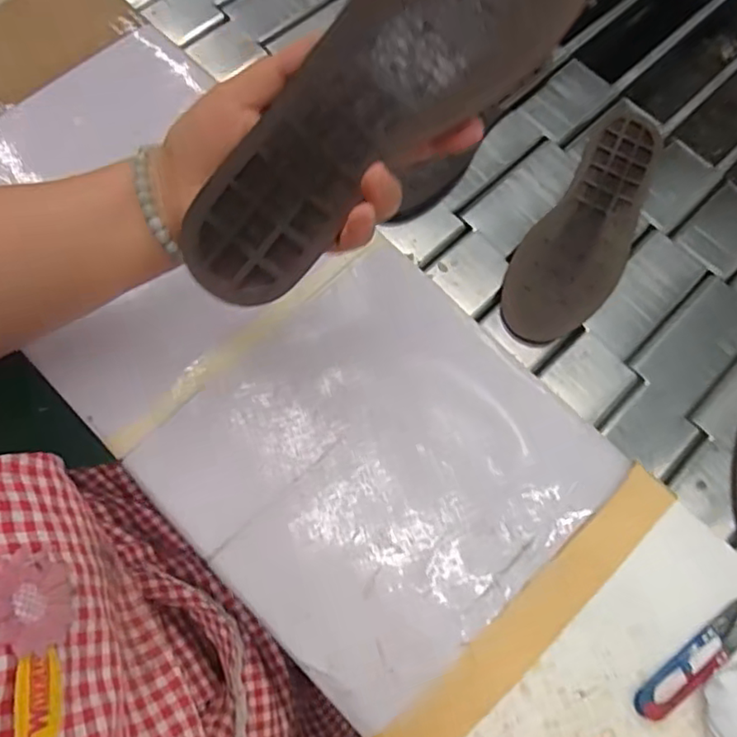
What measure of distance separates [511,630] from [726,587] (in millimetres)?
145

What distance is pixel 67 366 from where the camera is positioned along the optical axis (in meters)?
0.42

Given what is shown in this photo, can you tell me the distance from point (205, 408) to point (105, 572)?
14.0 centimetres

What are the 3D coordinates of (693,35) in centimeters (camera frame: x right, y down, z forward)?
(44.5, -45.6, 80.9)

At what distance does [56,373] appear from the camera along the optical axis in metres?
0.42

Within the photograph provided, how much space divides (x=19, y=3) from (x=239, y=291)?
417 mm

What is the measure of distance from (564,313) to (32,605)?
0.42 m

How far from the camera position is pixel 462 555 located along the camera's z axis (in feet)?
1.30

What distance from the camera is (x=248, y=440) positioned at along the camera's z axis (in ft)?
1.35

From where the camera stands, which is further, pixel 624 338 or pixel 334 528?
pixel 624 338

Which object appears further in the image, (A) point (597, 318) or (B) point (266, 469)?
(A) point (597, 318)

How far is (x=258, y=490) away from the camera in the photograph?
0.41m

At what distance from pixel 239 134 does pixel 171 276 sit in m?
0.16

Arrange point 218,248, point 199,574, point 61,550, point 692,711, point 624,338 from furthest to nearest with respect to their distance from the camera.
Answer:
1. point 624,338
2. point 199,574
3. point 692,711
4. point 218,248
5. point 61,550

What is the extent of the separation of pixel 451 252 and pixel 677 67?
1.830 feet

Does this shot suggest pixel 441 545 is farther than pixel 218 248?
Yes

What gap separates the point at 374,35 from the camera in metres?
0.29

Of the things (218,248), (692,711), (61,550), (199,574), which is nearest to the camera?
(61,550)

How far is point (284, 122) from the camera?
29.7 cm

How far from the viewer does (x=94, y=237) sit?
0.33 m

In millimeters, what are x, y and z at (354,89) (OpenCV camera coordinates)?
(-7, -138, 296)

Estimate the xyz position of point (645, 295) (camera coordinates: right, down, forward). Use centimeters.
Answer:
(23.9, -6.3, 51.9)

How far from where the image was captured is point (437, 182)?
0.52 m
